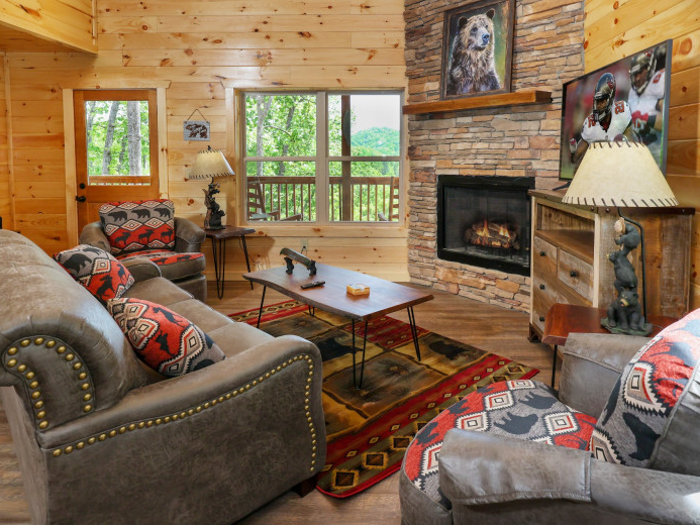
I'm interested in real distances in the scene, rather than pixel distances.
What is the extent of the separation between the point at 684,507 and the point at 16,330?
56.1 inches

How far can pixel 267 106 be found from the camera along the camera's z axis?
5587mm

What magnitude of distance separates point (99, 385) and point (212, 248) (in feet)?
13.8

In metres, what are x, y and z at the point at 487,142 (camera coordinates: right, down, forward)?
(1.19, -1.04, 4.64)

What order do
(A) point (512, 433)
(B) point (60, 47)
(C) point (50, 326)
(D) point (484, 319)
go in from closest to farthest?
(C) point (50, 326) → (A) point (512, 433) → (D) point (484, 319) → (B) point (60, 47)

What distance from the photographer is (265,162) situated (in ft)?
18.5

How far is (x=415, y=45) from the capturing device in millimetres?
5130

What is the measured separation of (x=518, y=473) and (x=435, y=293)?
13.3ft

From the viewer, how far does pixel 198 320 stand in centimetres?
262

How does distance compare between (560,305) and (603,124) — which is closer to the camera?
(560,305)

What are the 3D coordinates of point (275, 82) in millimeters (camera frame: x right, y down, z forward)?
(-743, -1796, 5358)

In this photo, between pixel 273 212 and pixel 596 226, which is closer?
pixel 596 226

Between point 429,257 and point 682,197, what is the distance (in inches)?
113

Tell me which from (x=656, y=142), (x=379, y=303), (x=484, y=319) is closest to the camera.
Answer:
(x=656, y=142)

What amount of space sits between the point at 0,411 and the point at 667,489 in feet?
9.47

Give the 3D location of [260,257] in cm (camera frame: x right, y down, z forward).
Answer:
(-94, -5, 561)

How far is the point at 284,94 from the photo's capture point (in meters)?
5.56

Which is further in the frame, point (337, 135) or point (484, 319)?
point (337, 135)

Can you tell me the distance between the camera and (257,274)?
366 cm

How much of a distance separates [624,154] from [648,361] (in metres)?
1.02

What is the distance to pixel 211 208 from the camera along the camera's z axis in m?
5.22

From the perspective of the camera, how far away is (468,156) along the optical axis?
189 inches

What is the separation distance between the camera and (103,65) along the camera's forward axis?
534cm
